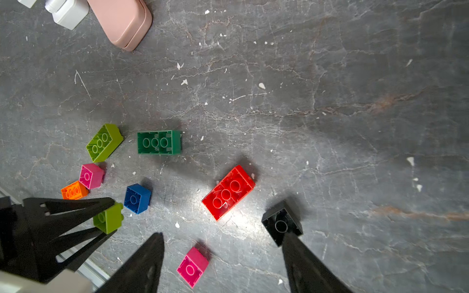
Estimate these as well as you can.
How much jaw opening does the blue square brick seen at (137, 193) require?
0.040 m.
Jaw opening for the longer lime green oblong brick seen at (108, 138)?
0.041 m.
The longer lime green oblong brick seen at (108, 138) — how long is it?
0.072 m.
